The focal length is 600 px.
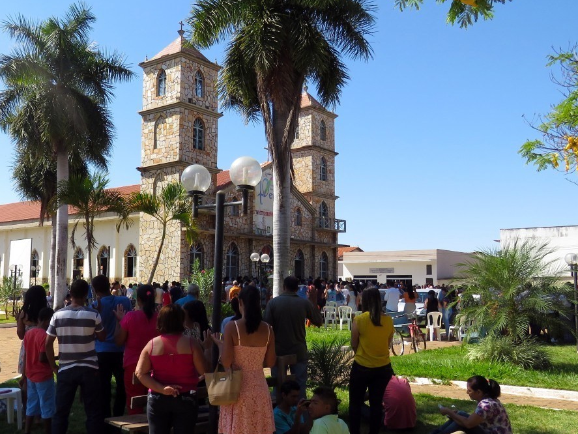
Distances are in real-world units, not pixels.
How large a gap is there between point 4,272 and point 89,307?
41.4 metres

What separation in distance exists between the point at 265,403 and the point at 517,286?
772 cm

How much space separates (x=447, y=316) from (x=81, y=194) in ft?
38.5

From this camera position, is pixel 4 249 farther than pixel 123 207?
Yes

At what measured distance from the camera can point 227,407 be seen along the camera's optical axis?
436 cm

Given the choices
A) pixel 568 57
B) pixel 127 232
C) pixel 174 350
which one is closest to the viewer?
pixel 174 350

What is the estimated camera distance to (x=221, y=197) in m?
6.51

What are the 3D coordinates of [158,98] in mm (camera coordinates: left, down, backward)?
(7555, -6826, -33844)

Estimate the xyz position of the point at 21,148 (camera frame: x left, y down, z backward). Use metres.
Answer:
(11.26, -2.90, -24.07)

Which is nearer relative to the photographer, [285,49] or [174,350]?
[174,350]

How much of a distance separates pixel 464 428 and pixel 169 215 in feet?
87.0

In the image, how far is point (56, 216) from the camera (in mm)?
27257

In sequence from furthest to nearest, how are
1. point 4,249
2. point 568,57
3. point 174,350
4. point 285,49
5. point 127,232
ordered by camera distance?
point 4,249 → point 127,232 → point 285,49 → point 568,57 → point 174,350

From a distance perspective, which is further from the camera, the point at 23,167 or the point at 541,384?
the point at 23,167

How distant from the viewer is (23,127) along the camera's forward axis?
22.7 metres

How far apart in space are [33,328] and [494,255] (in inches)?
322

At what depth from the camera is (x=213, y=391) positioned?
420 centimetres

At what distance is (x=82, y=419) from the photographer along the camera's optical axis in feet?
22.4

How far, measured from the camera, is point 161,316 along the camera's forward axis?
437cm

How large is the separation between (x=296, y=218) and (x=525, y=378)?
3118cm

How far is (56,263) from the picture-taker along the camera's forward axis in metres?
23.1

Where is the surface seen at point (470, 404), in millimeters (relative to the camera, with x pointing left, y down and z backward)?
(-2424, 2528, -8280)

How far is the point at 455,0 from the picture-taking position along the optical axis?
616cm
